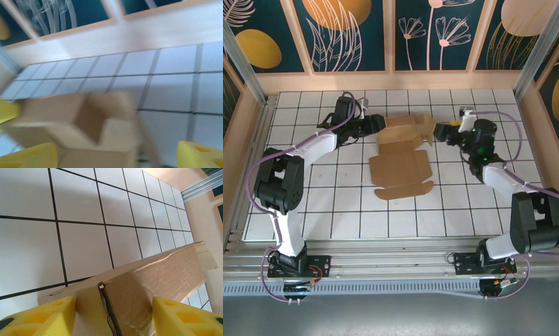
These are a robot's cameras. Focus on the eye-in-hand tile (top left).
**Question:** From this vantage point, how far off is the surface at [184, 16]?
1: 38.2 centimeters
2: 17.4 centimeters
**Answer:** 1

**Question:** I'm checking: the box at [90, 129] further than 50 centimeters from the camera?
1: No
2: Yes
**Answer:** 1

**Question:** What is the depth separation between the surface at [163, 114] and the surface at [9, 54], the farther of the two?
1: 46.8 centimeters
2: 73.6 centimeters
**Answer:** 1

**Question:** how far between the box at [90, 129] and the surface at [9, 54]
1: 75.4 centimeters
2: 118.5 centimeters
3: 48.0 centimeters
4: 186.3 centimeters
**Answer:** 1

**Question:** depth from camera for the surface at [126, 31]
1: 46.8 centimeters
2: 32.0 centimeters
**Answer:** 1

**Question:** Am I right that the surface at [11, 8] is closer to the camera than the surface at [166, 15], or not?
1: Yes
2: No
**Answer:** 2

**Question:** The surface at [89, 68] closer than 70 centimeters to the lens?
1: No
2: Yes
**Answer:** 2

